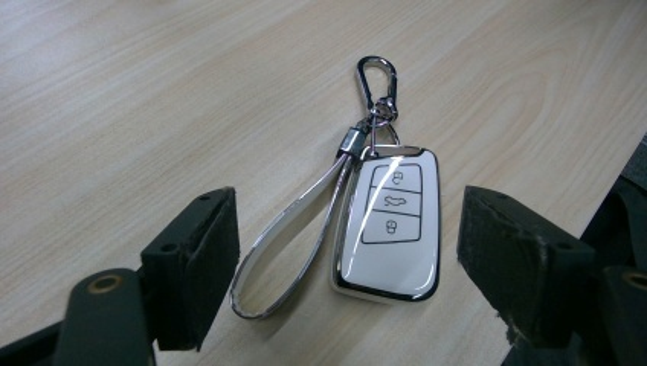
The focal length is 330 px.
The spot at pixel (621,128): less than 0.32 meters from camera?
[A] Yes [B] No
A
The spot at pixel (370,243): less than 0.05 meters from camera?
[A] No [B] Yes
A
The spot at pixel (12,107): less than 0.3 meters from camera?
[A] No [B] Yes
B
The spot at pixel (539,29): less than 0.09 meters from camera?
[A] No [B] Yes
A
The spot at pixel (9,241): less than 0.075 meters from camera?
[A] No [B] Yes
A
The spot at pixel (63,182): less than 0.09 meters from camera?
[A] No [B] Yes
A
